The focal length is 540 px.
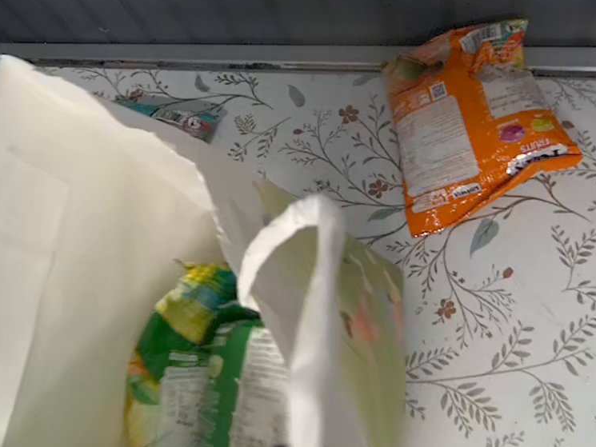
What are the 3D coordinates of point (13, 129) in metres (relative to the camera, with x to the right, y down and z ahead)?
(-0.120, -0.038, 0.226)

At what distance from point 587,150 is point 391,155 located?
0.152 meters

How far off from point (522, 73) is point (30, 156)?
0.347 metres

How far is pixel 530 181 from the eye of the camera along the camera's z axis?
16.40 inches

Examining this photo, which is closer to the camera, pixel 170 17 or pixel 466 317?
pixel 466 317

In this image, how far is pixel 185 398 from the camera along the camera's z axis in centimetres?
28.5

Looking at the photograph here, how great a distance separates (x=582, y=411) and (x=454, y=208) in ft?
0.495

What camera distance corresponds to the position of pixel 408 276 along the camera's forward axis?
421 millimetres

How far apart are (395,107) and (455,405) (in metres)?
0.217

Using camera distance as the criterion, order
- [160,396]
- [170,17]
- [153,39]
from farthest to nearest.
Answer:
[153,39] → [170,17] → [160,396]

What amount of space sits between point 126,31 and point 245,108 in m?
0.205

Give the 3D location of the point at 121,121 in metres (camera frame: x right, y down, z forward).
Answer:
(-0.075, -0.041, 0.227)

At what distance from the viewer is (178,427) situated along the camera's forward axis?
11.13 inches

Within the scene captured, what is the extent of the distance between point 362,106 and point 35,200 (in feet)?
1.042

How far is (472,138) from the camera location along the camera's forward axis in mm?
404

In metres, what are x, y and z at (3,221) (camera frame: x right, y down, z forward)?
(-0.122, -0.001, 0.225)

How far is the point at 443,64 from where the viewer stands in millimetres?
433

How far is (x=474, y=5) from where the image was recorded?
0.452 m

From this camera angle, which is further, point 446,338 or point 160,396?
point 446,338

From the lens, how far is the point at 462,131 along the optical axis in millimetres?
406

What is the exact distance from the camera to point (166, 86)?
22.05 inches

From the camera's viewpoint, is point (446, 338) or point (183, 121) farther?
point (183, 121)

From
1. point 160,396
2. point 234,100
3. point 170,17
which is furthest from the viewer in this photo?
point 170,17
